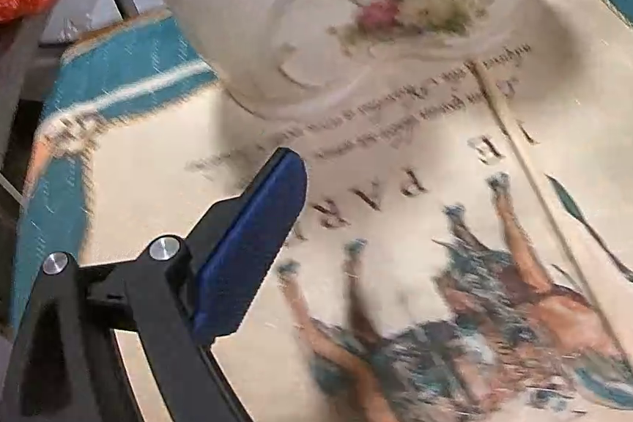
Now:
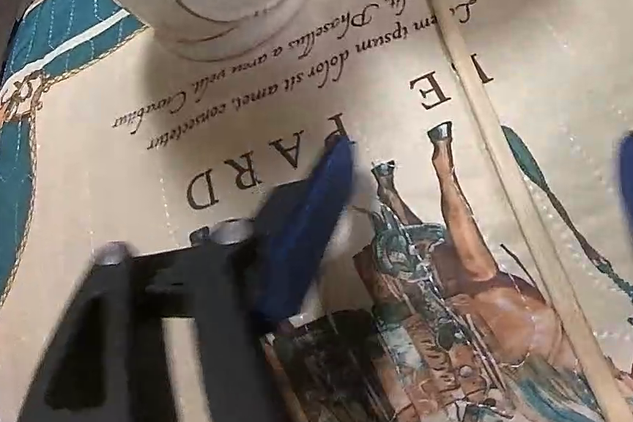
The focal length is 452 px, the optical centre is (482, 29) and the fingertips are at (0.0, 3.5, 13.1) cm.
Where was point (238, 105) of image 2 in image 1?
[318, 159]
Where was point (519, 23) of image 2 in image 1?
[554, 98]
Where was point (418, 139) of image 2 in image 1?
[480, 187]
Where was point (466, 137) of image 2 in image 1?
[518, 184]
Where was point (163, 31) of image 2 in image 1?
[245, 91]
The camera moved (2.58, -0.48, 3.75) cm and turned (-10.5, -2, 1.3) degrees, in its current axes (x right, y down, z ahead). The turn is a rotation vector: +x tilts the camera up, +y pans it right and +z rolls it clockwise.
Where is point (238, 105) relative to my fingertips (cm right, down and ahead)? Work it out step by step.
Same point in image 1: (318, 159)
Lens distortion: too large to triangulate
Estimated depth ≈ 14.0 cm
Right of the camera ≈ -8.5 cm
Down from the camera ≈ 2.7 cm
From the fingertips = (right, down, depth) − fingertips = (-8.5, 2.7, 14.0) − (0.0, 3.5, 13.1) = (-8.5, -0.8, 0.9) cm
Between the fingers? no
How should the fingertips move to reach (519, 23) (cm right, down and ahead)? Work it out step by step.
Same point in image 1: (554, 98)
Lens distortion: small
With the camera's turn undone = (554, 98) rotated by (10.5, 2, -1.3) degrees = (570, 13)
Disparity in x = 570 − 519 = 51 px
Pixels from centre = 570 − 482 = 88 px
Depth = (focal length × move right − pixels from centre × move ahead) ÷ disparity = (452 × 2.58 − 88 × 3.75) ÷ 51 = (1166.16 − 330) ÷ 51 = 836.16 ÷ 51 = 16.4 cm
Right of the camera = (x − centre x) × depth ÷ focal length = (519 − 482) × 16.4 ÷ 452 = 1.3 cm
Down from the camera = (y − centre y) × depth ÷ focal length = (23 − 29) × 16.4 ÷ 452 = -0.2 cm
From the fingertips = (right, down, depth) − fingertips = (1.3, -0.2, 16.4) − (0.0, 3.5, 13.1) = (1.3, -3.7, 3.3) cm
Between the fingers? no
